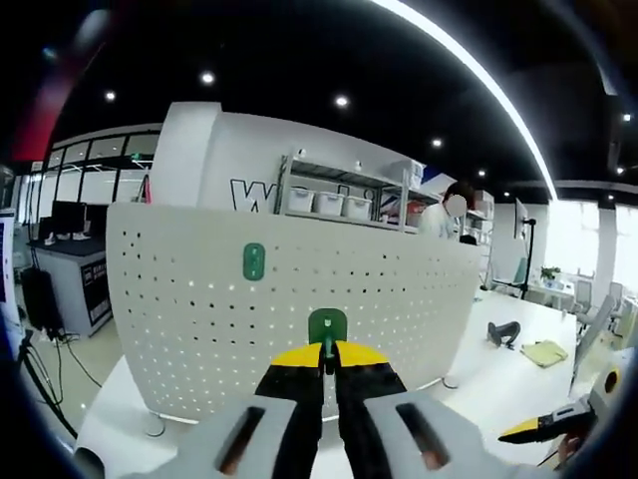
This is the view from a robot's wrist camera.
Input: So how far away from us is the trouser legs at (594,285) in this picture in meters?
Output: not found
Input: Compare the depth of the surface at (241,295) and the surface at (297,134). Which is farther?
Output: the surface at (297,134)
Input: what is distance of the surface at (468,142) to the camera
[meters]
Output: 2.59 m
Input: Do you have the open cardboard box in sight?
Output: no
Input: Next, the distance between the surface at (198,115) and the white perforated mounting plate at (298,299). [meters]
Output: 2.71 m
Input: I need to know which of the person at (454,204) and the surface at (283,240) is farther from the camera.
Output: the person at (454,204)
